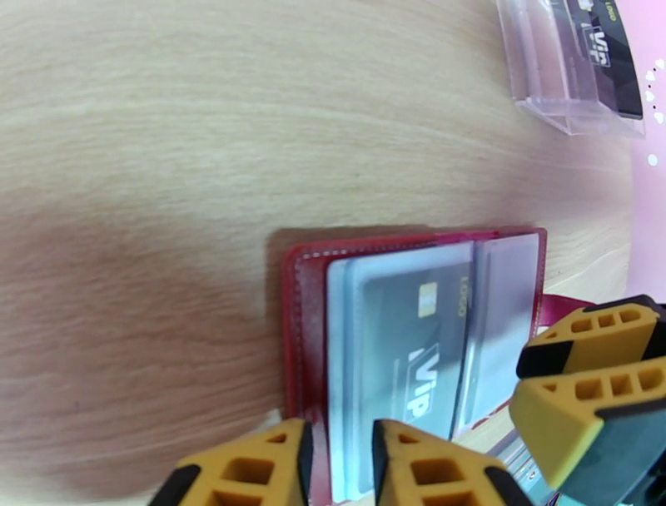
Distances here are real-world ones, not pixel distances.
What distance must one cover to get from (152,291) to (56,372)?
0.04 metres

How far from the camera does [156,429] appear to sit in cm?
8.0

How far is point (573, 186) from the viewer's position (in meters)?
0.21

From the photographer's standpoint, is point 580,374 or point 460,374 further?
point 460,374

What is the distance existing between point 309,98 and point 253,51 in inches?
0.85

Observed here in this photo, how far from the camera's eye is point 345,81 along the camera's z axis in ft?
0.32

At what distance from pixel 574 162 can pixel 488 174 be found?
0.451 feet

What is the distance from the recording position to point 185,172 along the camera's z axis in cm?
7.7

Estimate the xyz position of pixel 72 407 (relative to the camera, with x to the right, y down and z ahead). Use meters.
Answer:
(-0.070, 0.039, 0.066)

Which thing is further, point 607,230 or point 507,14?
point 607,230

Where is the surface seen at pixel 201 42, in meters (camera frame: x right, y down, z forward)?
(-0.034, -0.056, 0.072)

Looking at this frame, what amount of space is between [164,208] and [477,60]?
0.14m

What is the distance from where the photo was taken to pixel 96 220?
0.218 feet

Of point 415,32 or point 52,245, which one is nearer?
point 52,245

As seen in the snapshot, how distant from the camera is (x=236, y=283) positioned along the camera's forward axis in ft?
0.29

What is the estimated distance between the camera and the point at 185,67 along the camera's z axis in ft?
0.23

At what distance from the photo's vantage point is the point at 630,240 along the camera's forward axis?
1.404ft

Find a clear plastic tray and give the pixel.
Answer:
[574,74]
